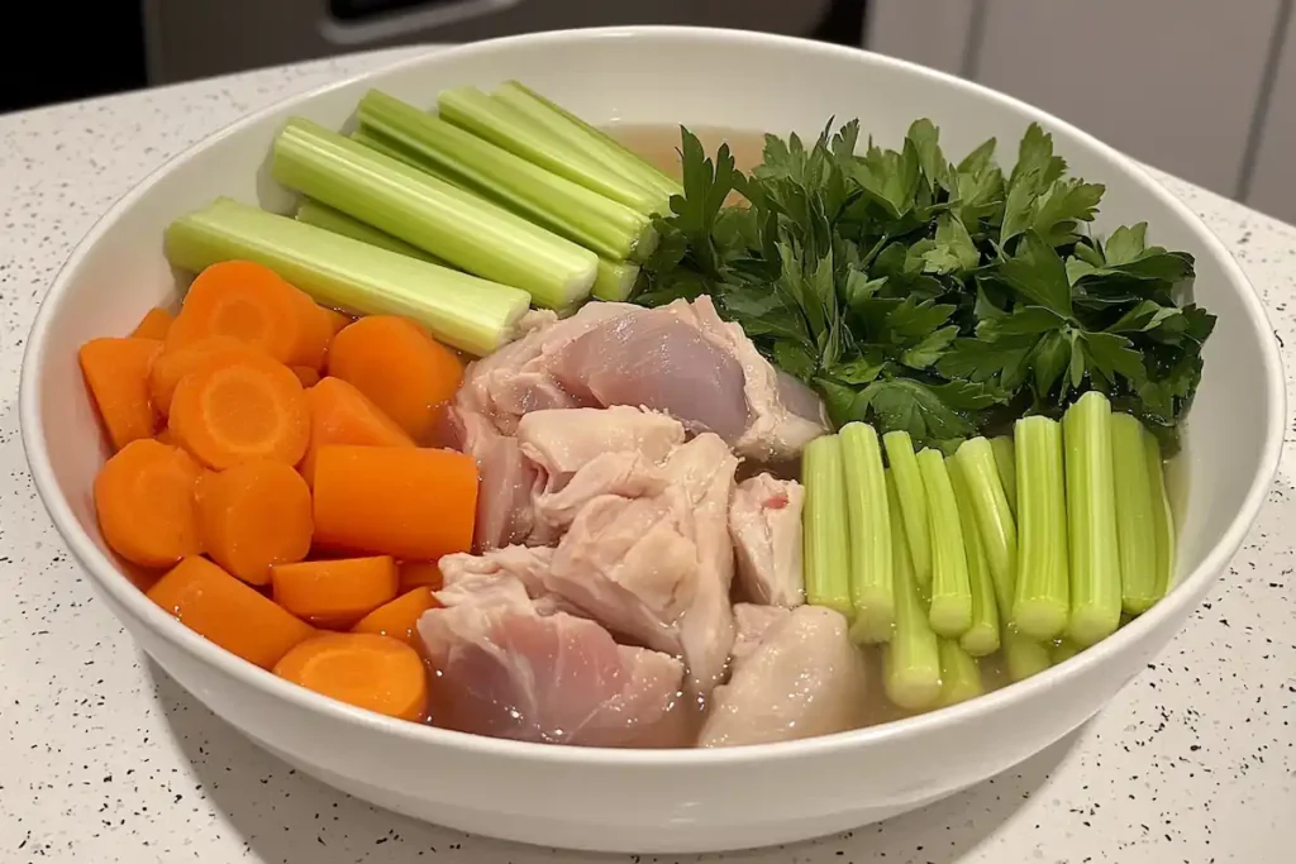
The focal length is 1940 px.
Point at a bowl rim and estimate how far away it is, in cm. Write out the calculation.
Pixel: (654, 759)
Opposite edges: (29, 461), (1281, 433)
Apparent size = √((1281 − 29)² + (461 − 433)²) = 1252 px
Physical size ≈ 25.2 cm
Depth = focal length × physical size ÷ apparent size = 1940 × 25.2 ÷ 1252 = 39.0 cm
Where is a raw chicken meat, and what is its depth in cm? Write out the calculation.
Pixel: (787, 679)
Opposite edges: (699, 740), (847, 638)
Apparent size = √((847 − 699)² + (740 − 638)²) = 180 px
Physical size ≈ 4.0 cm
Depth = focal length × physical size ÷ apparent size = 1940 × 4.0 ÷ 180 = 43.1 cm
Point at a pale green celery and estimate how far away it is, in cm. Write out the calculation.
Pixel: (352, 273)
Opposite edges: (172, 222), (518, 320)
Apparent size = √((518 − 172)² + (320 − 222)²) = 360 px
Physical size ≈ 9.5 cm
Depth = focal length × physical size ÷ apparent size = 1940 × 9.5 ÷ 360 = 51.2 cm
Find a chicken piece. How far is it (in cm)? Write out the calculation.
Pixel: (541, 671)
Opposite edges: (419, 633), (672, 710)
Apparent size = √((672 − 419)² + (710 − 633)²) = 264 px
Physical size ≈ 5.8 cm
Depth = focal length × physical size ÷ apparent size = 1940 × 5.8 ÷ 264 = 42.6 cm
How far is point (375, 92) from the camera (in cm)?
56.2
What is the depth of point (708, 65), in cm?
59.8
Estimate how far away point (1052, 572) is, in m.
0.438
